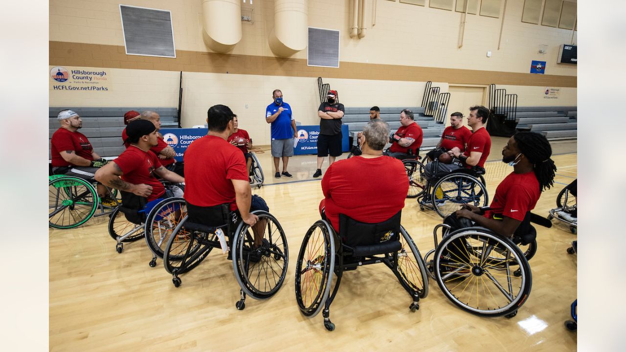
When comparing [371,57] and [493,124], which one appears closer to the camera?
[371,57]

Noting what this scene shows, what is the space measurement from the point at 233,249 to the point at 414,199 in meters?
2.97

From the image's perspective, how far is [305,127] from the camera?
6.91m

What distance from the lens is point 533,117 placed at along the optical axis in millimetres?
10617

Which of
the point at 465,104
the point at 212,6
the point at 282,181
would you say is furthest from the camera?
the point at 465,104

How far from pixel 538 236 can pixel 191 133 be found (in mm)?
5388

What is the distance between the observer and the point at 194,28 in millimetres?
6848

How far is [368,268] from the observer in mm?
2525

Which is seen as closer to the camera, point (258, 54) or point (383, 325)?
point (383, 325)

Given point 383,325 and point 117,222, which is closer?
point 383,325

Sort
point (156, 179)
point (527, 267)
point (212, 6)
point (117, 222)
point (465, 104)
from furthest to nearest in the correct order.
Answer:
point (465, 104) > point (212, 6) > point (117, 222) > point (156, 179) > point (527, 267)

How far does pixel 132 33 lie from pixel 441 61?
8.24 m

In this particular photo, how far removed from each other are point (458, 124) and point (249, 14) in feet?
18.7

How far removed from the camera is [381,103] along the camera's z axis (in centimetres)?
888

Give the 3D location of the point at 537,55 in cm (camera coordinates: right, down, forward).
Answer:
(781, -419, 1052)

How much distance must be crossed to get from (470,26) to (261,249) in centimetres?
1013

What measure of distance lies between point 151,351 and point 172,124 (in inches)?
227

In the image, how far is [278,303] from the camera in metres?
2.11

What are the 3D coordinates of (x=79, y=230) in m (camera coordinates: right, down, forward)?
(-2.41, 0.56, 3.13)

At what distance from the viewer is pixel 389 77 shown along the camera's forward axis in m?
8.73

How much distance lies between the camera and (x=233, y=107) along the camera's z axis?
747 cm

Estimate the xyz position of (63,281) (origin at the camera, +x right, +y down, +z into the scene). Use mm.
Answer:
(-1899, 803, 2307)

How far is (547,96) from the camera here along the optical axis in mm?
11195
